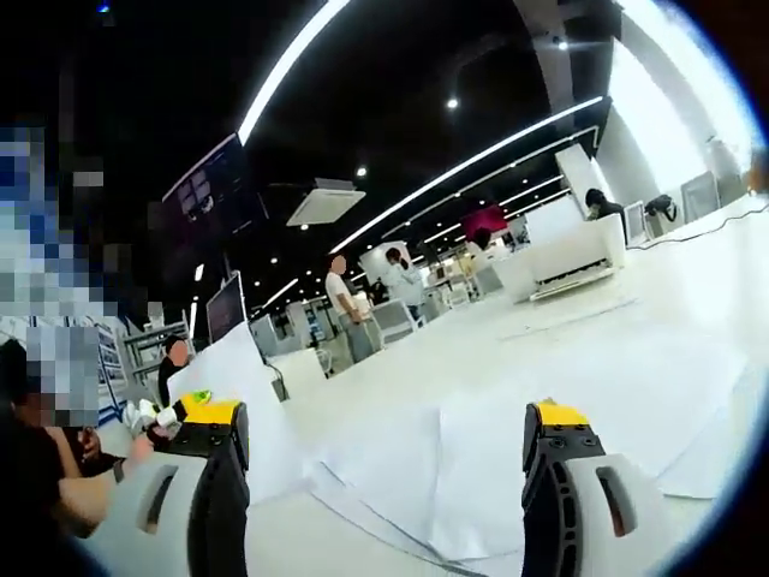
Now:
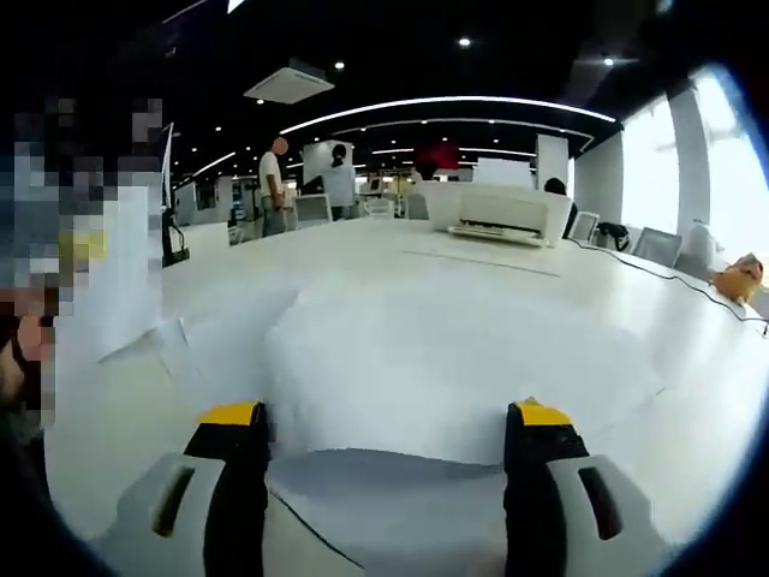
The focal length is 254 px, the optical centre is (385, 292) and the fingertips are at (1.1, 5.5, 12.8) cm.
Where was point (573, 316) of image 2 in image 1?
[664, 337]
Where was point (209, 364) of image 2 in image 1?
[376, 497]
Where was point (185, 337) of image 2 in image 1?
[337, 477]
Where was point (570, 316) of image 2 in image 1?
[660, 340]
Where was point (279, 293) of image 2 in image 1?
[411, 418]
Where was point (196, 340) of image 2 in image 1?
[351, 478]
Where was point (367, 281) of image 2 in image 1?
[485, 385]
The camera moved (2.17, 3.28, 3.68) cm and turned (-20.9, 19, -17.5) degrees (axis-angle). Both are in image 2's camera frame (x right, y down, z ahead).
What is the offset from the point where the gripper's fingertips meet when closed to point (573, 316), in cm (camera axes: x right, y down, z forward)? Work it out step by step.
In image 1: (664, 337)
Lens distortion: too large to triangulate
Estimated depth ≈ 20.6 cm
Right of the camera ≈ 19.3 cm
Down from the camera ≈ 2.5 cm
From the fingertips = (right, down, depth) − fingertips = (19.3, 2.5, 20.6) − (1.1, 5.5, 12.8) = (18.2, -3.0, 7.8) cm
Would closing now pinch that exact spot? no
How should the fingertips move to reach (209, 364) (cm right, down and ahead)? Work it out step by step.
In image 1: (376, 497)
Lens distortion: too large to triangulate
Estimated depth ≈ 14.2 cm
Right of the camera ≈ -12.4 cm
Down from the camera ≈ 5.1 cm
From the fingertips = (right, down, depth) − fingertips = (-12.4, 5.1, 14.2) − (1.1, 5.5, 12.8) = (-13.5, -0.4, 1.4) cm
Would closing now pinch that exact spot? no
